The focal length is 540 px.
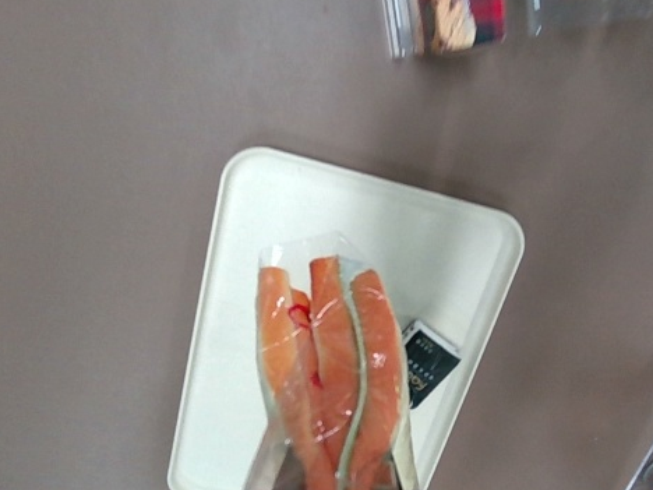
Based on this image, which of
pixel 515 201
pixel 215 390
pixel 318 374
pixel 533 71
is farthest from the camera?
pixel 215 390

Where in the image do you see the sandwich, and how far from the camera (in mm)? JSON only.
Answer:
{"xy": [328, 405], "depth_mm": 149}

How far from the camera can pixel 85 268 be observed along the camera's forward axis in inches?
19.18

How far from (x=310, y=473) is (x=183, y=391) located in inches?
16.41

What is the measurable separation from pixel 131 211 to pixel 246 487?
36.5cm

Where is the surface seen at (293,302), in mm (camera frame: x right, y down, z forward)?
(-11, 19, 179)

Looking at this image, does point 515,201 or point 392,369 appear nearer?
point 392,369

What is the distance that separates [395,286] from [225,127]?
0.20m

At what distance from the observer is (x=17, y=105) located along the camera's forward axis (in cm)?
44.4

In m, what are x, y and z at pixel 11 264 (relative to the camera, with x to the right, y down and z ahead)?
(-0.269, 0.018, 0.487)

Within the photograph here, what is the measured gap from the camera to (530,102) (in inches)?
17.09

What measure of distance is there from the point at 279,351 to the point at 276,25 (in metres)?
0.32

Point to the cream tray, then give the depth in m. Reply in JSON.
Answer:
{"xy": [225, 323], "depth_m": 0.501}

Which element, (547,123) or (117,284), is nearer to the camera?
(547,123)

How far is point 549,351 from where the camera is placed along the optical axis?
507mm

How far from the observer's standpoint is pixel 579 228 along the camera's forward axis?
18.40 inches

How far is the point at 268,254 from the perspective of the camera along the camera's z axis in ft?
1.56

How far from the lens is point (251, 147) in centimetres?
45.1

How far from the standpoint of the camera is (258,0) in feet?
1.37
